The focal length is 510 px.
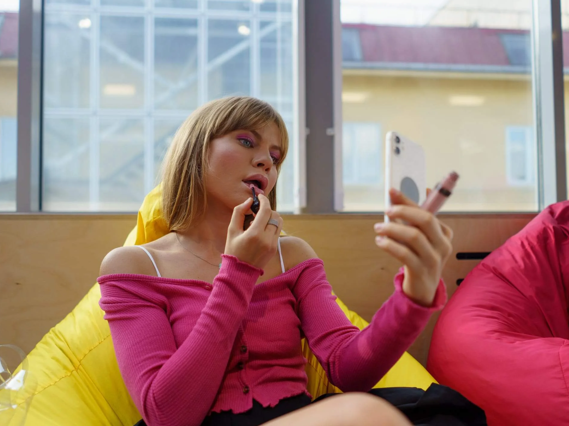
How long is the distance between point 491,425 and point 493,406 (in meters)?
0.04

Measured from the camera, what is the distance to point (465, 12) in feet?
7.14

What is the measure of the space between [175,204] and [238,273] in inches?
13.4

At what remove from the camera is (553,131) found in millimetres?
2099

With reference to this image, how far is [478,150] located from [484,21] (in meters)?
0.57

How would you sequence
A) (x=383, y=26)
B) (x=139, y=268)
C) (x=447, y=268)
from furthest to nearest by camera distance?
(x=383, y=26), (x=447, y=268), (x=139, y=268)

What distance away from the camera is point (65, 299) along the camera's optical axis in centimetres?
154

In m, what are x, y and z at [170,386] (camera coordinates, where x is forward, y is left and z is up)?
(0.82, 0.18, -0.28)

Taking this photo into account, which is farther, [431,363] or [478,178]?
[478,178]

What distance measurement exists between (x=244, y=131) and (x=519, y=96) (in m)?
1.63

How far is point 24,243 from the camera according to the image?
1.54 metres

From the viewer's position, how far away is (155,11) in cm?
195

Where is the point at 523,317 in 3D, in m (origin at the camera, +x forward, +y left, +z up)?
(1.40, -0.67, -0.29)

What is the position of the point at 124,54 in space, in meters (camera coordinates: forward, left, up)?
(1.93, 0.61, 0.60)

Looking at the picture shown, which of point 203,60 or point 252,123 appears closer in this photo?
point 252,123

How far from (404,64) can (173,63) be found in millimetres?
940

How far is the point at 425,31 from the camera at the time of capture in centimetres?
212

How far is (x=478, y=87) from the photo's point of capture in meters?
2.18

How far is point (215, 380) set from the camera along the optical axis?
2.81 ft

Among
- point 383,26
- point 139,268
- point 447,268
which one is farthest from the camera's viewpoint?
point 383,26

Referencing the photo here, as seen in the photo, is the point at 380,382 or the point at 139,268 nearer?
the point at 139,268

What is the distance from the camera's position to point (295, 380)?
3.25 ft

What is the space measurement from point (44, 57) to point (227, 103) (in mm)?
1122
